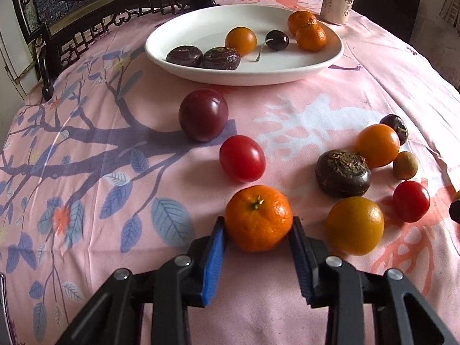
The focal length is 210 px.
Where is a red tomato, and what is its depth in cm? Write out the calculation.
Pixel: (241, 158)
Opposite edges: (242, 135), (242, 182)
Apparent size = 182 − 135 = 47 px
Physical size ≈ 3.1 cm
Depth = focal length × physical size / apparent size = 210 × 3.1 / 47 = 13.9 cm
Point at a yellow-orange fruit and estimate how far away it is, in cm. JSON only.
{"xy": [355, 225], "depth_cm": 10.5}
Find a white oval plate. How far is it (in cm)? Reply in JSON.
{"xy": [243, 74], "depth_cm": 16.2}
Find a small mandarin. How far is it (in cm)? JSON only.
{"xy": [258, 218], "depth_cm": 10.3}
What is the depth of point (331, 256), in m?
0.078
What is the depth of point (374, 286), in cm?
6.4
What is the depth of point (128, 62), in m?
0.233
